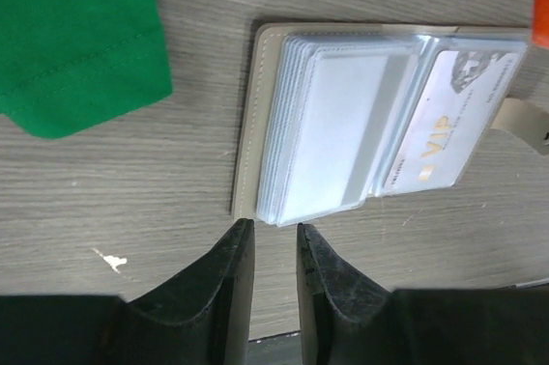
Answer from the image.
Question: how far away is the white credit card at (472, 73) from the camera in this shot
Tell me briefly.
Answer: 208 millimetres.

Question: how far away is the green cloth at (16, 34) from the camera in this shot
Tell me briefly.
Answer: 116 millimetres.

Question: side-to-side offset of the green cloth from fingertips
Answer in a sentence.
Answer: It comes to 72 millimetres to the left.

